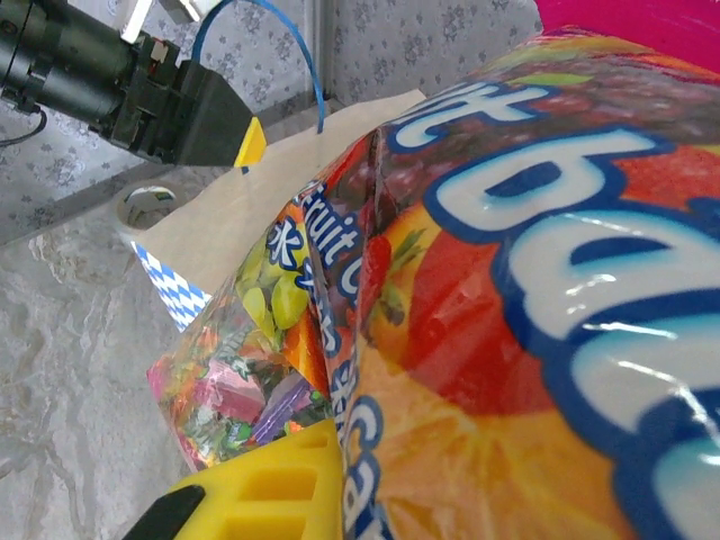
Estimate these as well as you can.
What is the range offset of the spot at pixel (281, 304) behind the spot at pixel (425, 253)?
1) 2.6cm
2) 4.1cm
2)
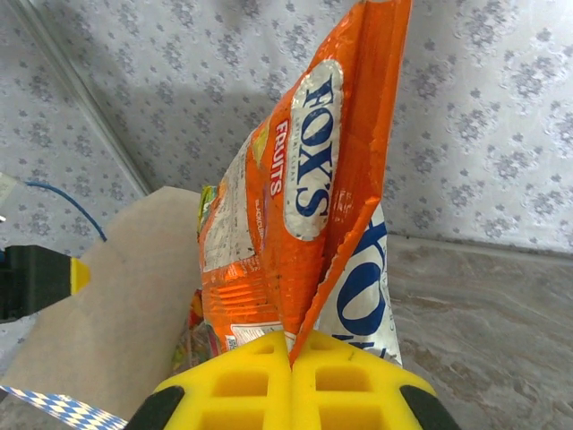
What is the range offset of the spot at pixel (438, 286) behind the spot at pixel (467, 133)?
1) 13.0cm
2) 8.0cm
2)
